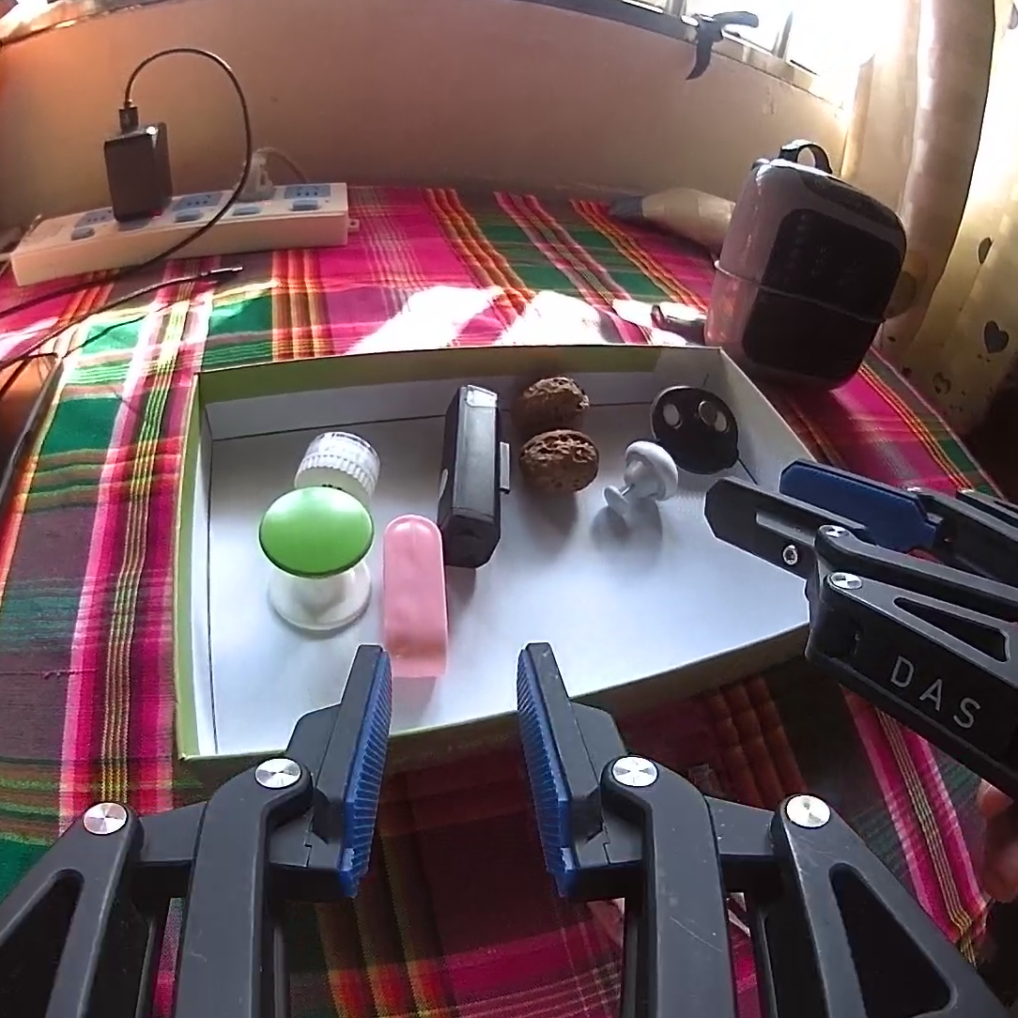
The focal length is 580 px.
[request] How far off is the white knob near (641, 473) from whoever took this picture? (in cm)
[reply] 21.6 cm
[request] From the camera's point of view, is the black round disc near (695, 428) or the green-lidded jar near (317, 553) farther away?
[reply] the black round disc
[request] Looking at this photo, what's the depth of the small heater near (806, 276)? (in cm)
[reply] 25.2 cm
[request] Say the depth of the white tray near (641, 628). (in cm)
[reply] 19.0 cm
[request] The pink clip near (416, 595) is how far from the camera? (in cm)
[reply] 16.1 cm
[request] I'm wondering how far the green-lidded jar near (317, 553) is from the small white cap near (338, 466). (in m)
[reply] 0.039 m
